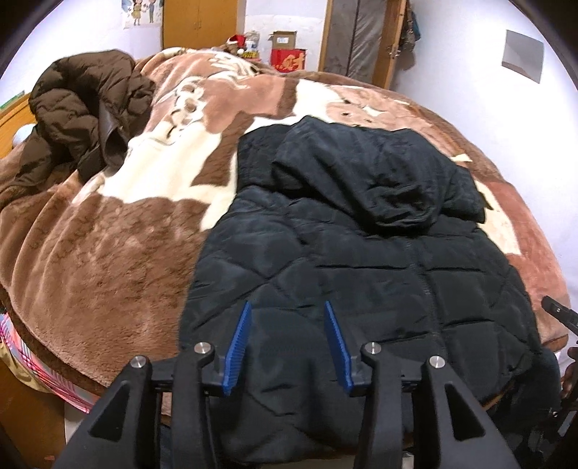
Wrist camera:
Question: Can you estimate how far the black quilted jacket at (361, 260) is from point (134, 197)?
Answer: 0.387 metres

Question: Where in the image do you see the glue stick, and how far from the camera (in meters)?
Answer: There isn't a glue stick in this view.

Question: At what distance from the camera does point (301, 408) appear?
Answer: 0.124 metres

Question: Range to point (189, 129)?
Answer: 0.461 metres

